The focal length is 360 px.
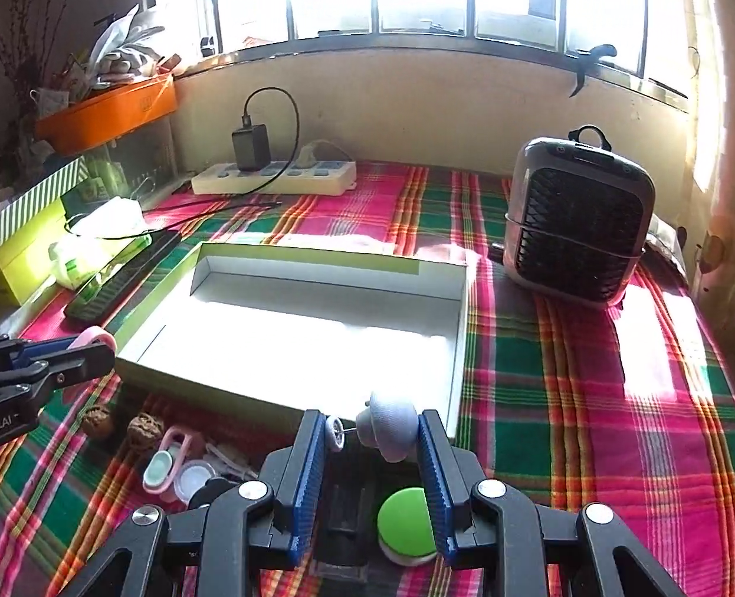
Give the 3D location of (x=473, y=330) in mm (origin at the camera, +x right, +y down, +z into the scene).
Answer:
(80, 23, 264)

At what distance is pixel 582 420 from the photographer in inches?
7.70

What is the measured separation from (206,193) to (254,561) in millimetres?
555

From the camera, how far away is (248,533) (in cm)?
5.9

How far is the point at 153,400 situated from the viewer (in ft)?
0.717

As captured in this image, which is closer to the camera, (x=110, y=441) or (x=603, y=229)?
(x=110, y=441)

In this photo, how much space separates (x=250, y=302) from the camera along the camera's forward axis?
29.4 cm

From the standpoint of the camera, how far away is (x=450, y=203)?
0.442 meters

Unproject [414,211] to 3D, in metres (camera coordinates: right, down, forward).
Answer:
(0.056, -0.104, 0.424)

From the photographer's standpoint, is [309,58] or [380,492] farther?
[309,58]

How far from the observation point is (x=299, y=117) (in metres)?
0.543

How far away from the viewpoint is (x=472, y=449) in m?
0.188

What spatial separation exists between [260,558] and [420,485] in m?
0.138

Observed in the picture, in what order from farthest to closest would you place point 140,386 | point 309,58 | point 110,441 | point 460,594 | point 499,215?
point 309,58, point 499,215, point 140,386, point 110,441, point 460,594

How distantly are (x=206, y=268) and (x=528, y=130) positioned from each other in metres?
0.480

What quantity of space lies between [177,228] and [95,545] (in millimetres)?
387

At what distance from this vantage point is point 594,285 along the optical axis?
0.827 feet

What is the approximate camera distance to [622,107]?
0.393m

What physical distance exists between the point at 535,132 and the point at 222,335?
1.659 feet

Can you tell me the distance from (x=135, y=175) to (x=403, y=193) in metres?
0.455

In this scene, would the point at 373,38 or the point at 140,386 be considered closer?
the point at 140,386

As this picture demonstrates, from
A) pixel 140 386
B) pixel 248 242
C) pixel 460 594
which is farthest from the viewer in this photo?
pixel 248 242

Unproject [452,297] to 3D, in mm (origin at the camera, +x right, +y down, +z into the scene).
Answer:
(67, -2, 283)
